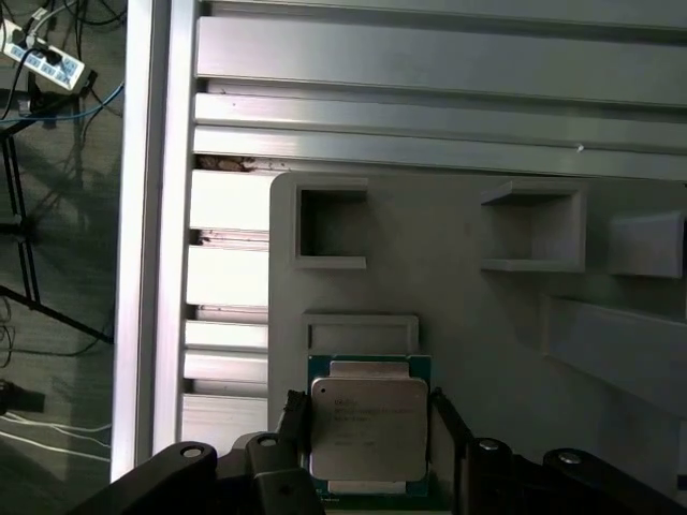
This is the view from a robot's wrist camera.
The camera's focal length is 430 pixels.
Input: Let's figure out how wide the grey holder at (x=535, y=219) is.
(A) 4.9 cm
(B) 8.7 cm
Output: A
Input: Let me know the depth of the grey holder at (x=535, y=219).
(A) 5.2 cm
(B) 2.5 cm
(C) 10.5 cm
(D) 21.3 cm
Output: D
